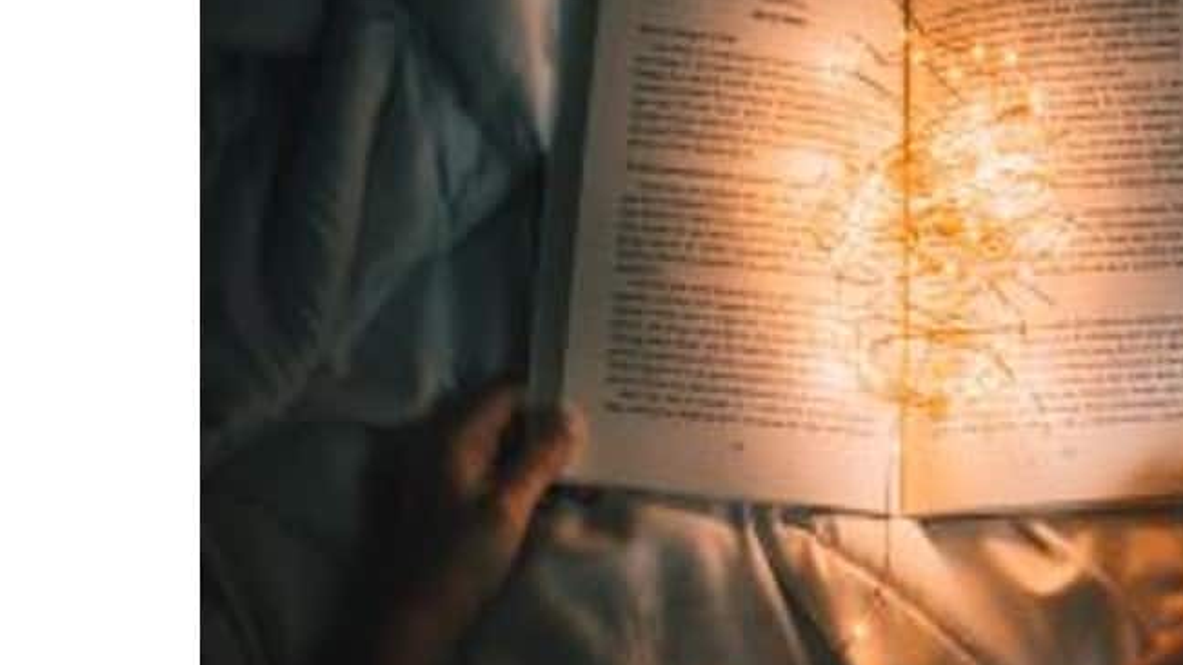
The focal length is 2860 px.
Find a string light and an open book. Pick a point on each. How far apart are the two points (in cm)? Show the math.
String light: at (940, 242), depth ≈ 101.9 cm
Open book: at (825, 111), depth ≈ 102.7 cm
Difference in the image plane ≈ 6.3 cm
Depth difference = 102.7 - 101.9 = 0.8 cm
Straight-line distance = sqrt(difference in the image plane^2 + depth difference^2) = sqrt(6.3^2 + 0.8^2) = 6.4 cm
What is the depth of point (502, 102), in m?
1.013
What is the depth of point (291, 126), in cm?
99.5
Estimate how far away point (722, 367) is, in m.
0.998
